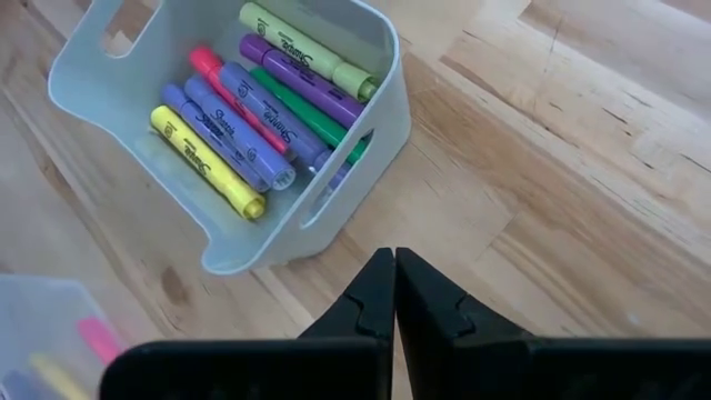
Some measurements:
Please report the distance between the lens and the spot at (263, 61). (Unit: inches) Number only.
9.8
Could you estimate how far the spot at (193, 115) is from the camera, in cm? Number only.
25.8
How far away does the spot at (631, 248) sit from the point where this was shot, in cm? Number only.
18.1
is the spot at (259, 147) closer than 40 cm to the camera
Yes
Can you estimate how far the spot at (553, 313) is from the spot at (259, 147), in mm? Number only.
192
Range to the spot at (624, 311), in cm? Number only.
17.8
